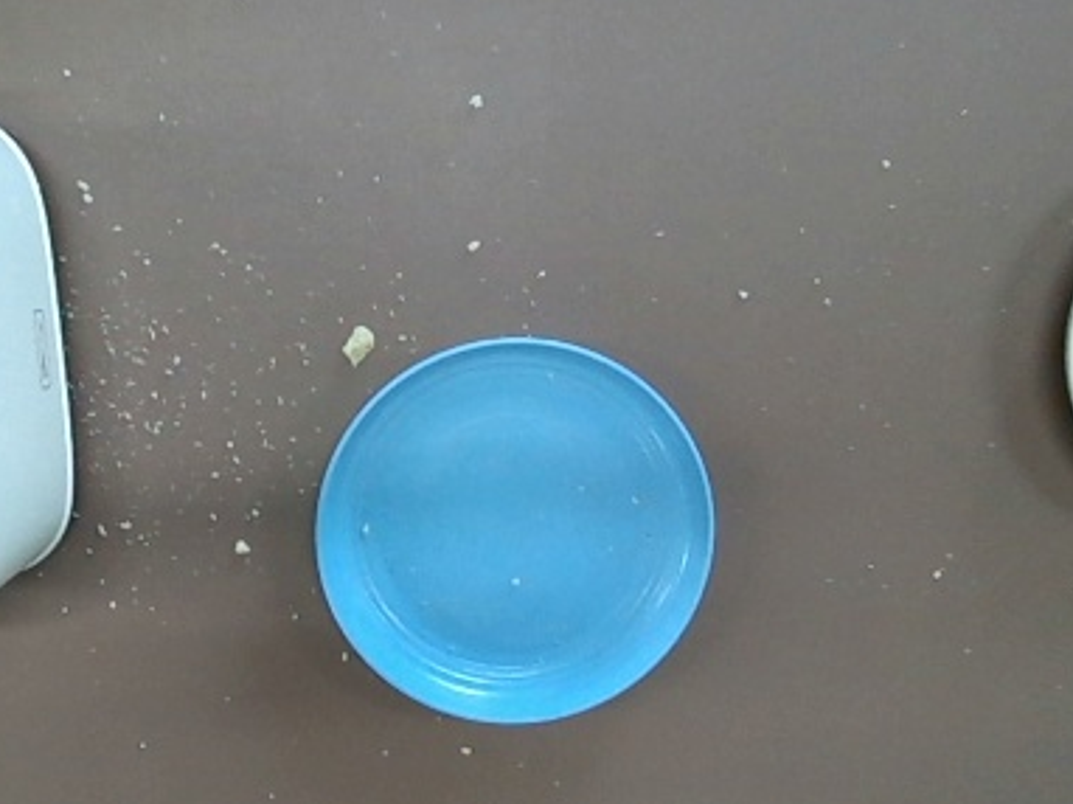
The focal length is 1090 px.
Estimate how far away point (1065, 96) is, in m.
0.523
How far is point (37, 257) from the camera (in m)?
0.512
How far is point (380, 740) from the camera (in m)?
0.587
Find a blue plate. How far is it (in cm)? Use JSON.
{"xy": [518, 504], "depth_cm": 55.6}
